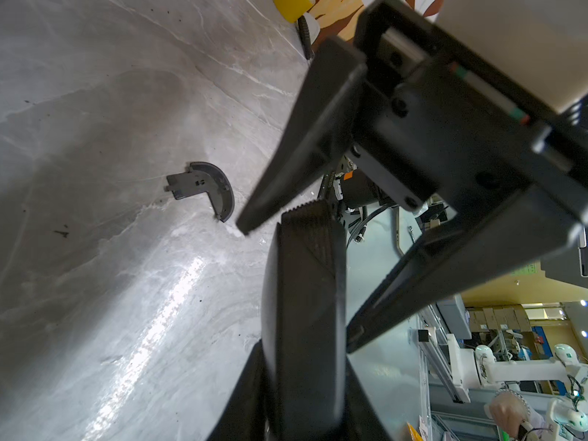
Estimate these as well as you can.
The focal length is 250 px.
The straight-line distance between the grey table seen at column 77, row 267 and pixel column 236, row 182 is 148 mm.
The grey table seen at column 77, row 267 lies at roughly 142 mm from the camera.
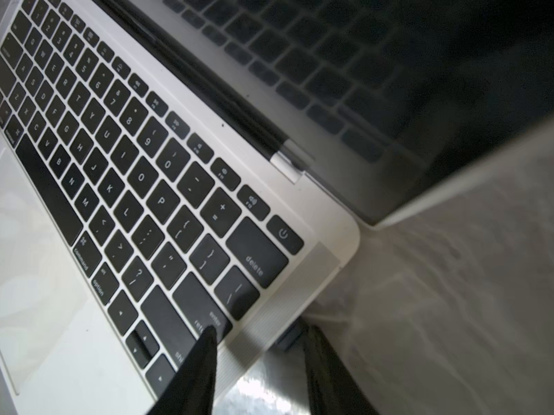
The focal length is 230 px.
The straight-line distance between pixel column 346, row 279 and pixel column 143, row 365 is 102 mm.
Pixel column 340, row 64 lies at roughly 95 mm from the camera.
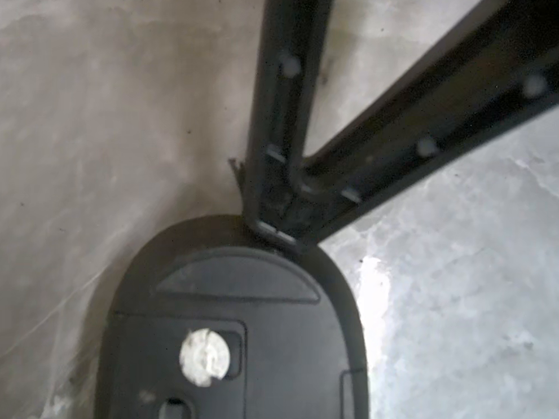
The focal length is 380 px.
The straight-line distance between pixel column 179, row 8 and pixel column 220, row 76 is 30 mm.
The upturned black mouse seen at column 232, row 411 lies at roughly 71 mm from the camera.
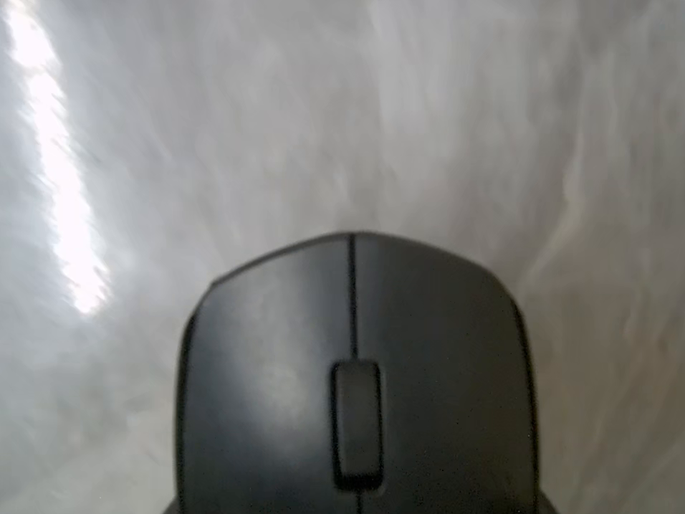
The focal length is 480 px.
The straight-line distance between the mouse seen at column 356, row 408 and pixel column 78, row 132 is 96 mm.
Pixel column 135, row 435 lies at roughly 137 mm from the camera.
